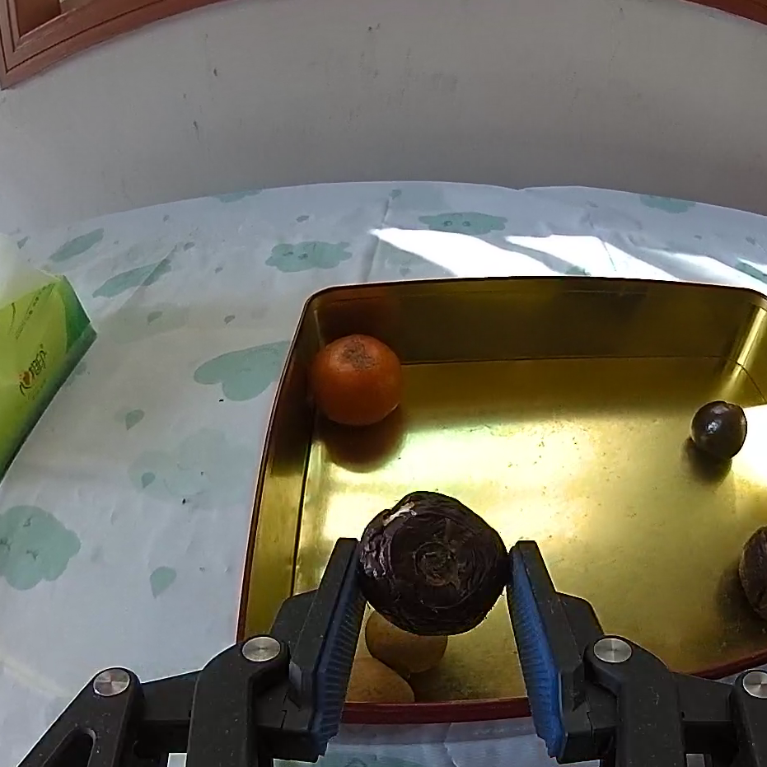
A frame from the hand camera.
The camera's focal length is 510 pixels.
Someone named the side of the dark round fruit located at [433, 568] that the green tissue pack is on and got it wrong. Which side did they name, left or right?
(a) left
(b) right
(b) right
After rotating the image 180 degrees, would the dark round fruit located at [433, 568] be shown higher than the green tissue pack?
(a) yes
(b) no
(a) yes
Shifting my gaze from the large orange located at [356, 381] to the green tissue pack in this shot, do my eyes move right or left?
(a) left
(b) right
(a) left
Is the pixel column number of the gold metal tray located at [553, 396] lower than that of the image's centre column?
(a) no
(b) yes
(a) no
